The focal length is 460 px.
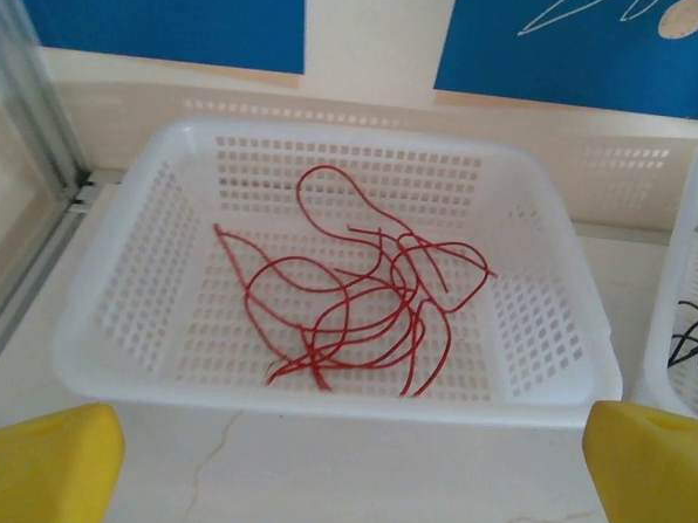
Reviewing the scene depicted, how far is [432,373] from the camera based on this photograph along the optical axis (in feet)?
1.254

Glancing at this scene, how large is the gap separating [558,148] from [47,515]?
51.1cm

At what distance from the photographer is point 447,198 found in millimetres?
457

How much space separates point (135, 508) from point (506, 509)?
258 mm

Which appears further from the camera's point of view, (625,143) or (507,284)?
(625,143)

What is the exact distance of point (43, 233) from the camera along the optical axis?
0.457 meters

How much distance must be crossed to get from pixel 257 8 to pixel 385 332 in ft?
0.988

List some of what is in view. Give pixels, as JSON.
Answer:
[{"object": "red cables", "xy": [367, 289]}]

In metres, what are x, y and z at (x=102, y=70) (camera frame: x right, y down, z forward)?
(-0.242, -0.188, 0.443)

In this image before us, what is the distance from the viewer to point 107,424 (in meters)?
0.090

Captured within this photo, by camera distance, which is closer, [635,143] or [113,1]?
[113,1]

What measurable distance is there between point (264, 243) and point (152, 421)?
0.613ft

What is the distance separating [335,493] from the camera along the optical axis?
0.326m

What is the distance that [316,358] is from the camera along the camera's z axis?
381 millimetres

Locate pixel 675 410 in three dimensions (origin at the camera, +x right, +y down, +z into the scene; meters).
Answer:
(0.194, 0.089, 0.275)

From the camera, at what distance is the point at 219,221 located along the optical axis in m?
0.461

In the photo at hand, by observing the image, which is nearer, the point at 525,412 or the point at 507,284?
the point at 525,412

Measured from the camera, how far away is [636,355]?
1.351 feet
